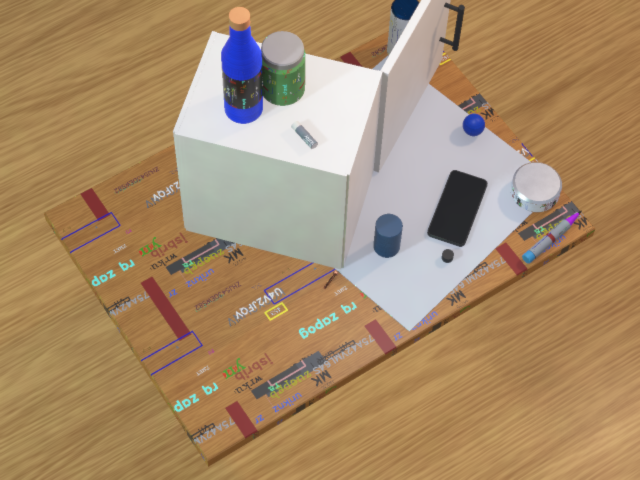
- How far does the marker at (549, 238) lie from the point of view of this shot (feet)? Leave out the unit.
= 8.5
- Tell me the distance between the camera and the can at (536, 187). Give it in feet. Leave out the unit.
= 8.6
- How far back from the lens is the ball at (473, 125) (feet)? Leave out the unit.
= 8.8
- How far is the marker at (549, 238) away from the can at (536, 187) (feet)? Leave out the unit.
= 0.3
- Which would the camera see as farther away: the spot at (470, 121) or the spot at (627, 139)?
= spot at (627, 139)
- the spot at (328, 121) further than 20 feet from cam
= No
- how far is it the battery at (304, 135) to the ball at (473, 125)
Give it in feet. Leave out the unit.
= 1.5
